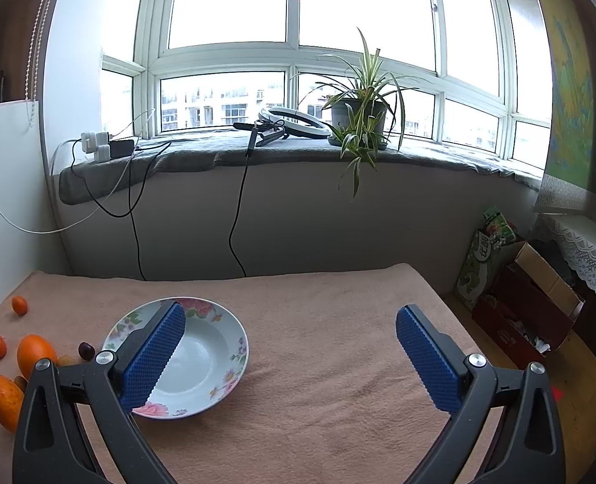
Where along the depth axis is the spot at pixel (238,227), counting from the camera? [m] Roughly is fine. Reply in plain English. Answer: It's 0.51m away.
Where along the depth axis is the spot at pixel (322,160), counting from the camera? [m] Roughly is fine. Reply in plain English. Answer: It's 0.49m away.
Where along the depth axis is the spot at pixel (445,273), counting from the camera? [m] Roughly is fine. Reply in plain English. Answer: It's 0.71m away.
Where along the depth axis is the spot at pixel (447,114), counting from the camera? [m] Roughly is fine. Reply in plain English. Answer: It's 1.22m away.
Where along the depth axis is the spot at pixel (153,266), counting from the camera? [m] Roughly is fine. Reply in plain English. Answer: It's 0.52m away.
Where along the depth axis is the spot at pixel (192,398), counting from the camera? [m] Roughly is fine. Reply in plain English. Answer: It's 0.20m away.
